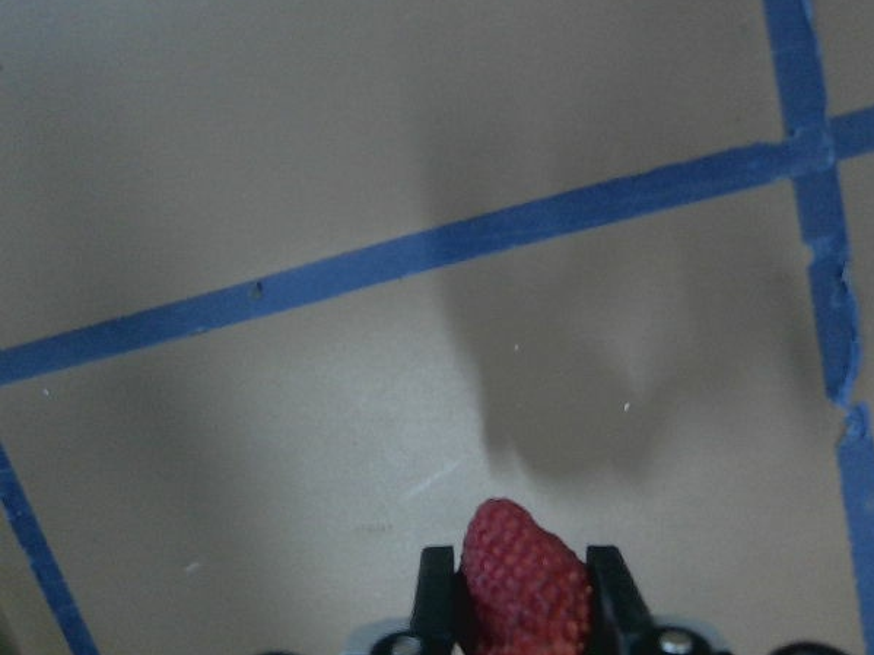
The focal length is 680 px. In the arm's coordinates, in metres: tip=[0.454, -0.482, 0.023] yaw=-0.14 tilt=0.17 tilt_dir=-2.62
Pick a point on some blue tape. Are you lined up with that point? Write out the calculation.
Blue tape: at (21, 517)
Spot straight below the gripper: (520, 588)
Error right in the image ≈ -0.155 m
Error up in the image ≈ -0.001 m
Image right, in the arm's axes = (cos(yaw), sin(yaw)) = (cos(-0.14), sin(-0.14)) = (0.990, -0.140)
Image up, in the arm's axes = (-sin(yaw), cos(yaw)) = (0.140, 0.990)
Move = error right * image right + error up * image up = -0.155 * (0.990, -0.140) + (-0.001) * (0.140, 0.990) = (-0.154, 0.021) m
New position = tip + move = (0.454, -0.482) + (-0.154, 0.021) = (0.300, -0.461) m
Distance to move = sqrt((-0.154)^2 + 0.021^2) = 0.155 m
Lined up (within 0.02 m)? 0.155 >= 0.02, so no
